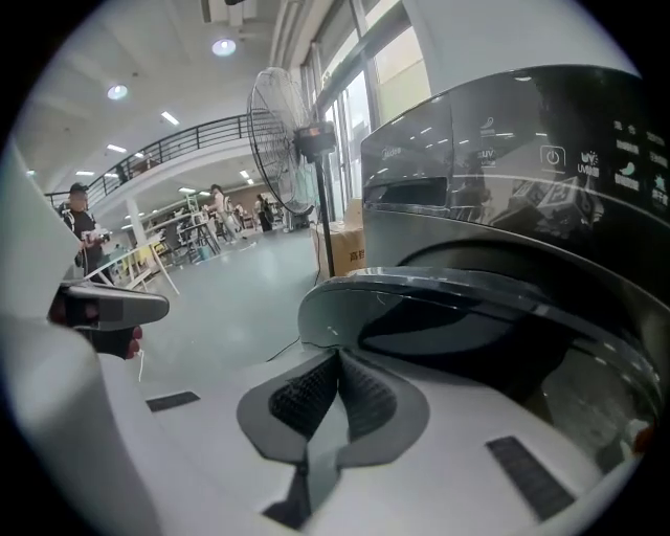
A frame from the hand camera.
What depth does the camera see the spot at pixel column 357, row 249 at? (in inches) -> 50.1 in.
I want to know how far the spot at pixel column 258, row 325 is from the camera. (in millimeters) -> 1083 mm.
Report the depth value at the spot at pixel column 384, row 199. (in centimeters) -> 23.8 cm.
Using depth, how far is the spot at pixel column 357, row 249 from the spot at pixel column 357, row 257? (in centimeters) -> 6.6 cm.
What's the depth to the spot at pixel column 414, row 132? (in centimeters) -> 14.2 cm.
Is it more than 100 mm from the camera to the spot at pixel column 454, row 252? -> Yes.
